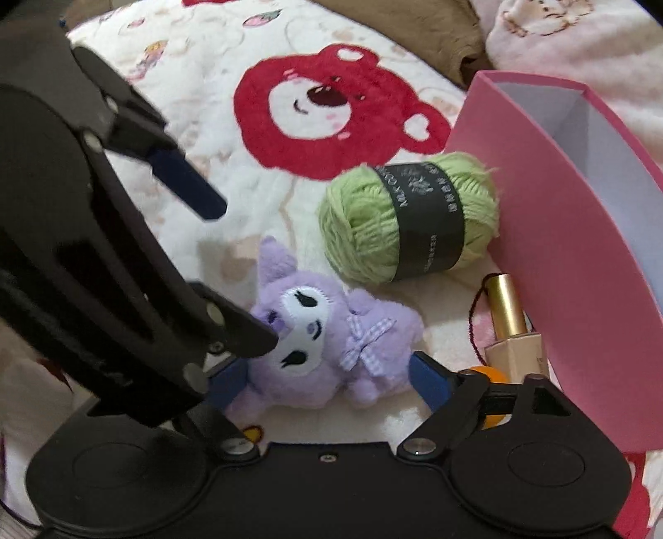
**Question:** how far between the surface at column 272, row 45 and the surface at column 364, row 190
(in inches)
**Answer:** 13.3 in

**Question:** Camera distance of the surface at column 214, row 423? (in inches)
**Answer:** 2.5 in

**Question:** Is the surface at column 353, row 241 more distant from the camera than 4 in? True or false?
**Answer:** True

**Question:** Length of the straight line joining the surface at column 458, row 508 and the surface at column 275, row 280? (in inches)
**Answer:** 5.4 in

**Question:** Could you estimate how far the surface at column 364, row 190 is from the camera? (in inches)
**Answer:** 6.3 in

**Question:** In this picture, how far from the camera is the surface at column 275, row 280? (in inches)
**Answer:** 6.3 in

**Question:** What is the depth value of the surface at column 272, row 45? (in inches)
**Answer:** 12.7 in

